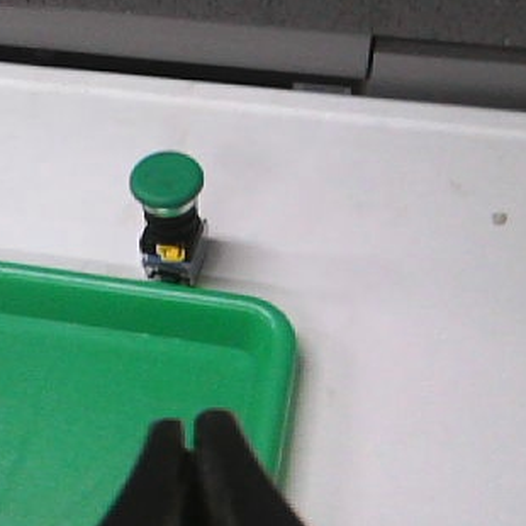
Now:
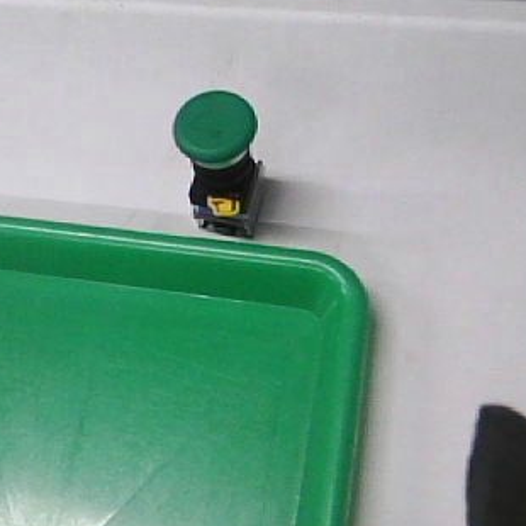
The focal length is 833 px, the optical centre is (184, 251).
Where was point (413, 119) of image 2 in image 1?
[340, 195]
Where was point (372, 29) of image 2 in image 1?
[307, 121]
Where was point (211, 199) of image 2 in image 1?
[159, 247]
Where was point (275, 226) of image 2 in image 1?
[216, 278]
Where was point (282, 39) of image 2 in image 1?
[228, 125]
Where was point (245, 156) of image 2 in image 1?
[191, 209]
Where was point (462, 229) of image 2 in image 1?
[381, 288]
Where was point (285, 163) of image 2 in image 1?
[228, 227]
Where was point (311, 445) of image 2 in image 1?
hidden
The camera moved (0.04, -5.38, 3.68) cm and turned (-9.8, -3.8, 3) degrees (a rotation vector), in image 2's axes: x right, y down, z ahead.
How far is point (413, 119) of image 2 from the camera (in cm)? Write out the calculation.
In image 1: (340, 195)
Lens distortion: small
Without the rotation = (340, 195) rotated by (9.8, 3.8, -3) degrees = (396, 37)
Shift in y = 37 - 119 = -82 px
Pixels from centre = 37 - 251 = -214 px
Depth = (focal length * move down - pixels from centre * move ahead) / shift = (833 * (-5.38) - (-214) * 3.68) / (-82) = (-4481.54 - (-787.52)) / (-82) = -3694.02 / (-82) = 45.0 cm
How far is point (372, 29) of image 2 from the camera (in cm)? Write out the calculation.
In image 1: (307, 121)
Lens distortion: small
Without the rotation = (307, 121) rotated by (9.8, 3.8, -3) degrees = (360, -41)
Shift in y = -41 - 29 = -70 px
Pixels from centre = -41 - 251 = -292 px
Depth = (focal length * move down - pixels from centre * move ahead) / shift = (833 * (-5.38) - (-292) * 3.68) / (-70) = (-4481.54 - (-1074.56)) / (-70) = -3406.98 / (-70) = 48.7 cm
